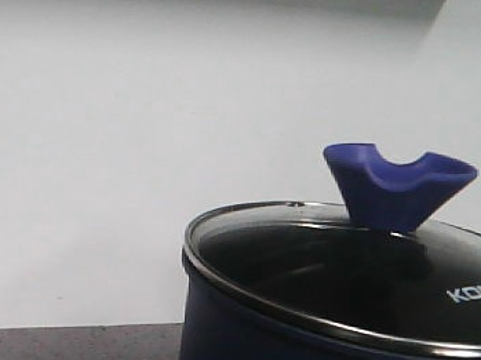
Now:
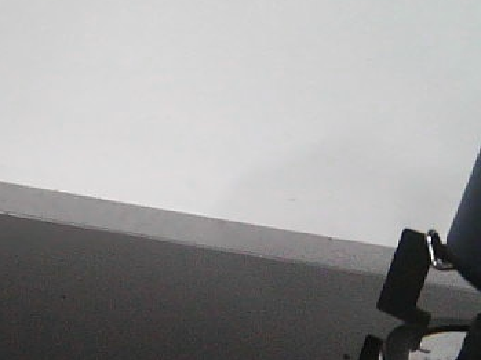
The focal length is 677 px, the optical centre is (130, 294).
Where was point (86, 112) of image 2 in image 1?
out of view
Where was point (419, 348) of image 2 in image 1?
out of view
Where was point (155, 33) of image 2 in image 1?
out of view
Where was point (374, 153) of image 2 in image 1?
[126, 244]
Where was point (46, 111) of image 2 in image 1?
out of view
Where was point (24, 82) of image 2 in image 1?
out of view
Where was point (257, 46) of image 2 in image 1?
out of view
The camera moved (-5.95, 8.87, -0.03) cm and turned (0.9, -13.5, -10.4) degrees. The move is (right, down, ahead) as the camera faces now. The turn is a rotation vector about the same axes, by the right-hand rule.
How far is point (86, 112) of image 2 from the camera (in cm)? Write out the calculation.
Same point in image 1: out of view, so can't triangulate
Depth by eye ≈ 52.4 cm
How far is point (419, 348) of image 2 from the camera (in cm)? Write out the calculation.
Same point in image 1: out of view, so can't triangulate
Depth by eye ≈ 35.0 cm
